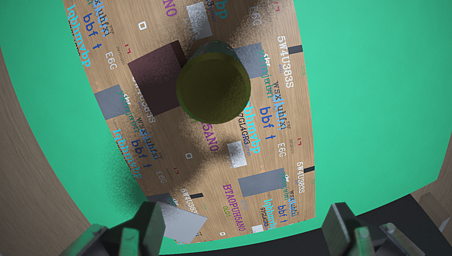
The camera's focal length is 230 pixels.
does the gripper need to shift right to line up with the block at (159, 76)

No

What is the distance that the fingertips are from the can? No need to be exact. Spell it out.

Nine centimetres

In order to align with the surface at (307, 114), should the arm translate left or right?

Right

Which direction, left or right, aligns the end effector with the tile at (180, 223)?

Left

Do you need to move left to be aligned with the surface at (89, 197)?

Yes

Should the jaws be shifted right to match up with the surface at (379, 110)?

Yes

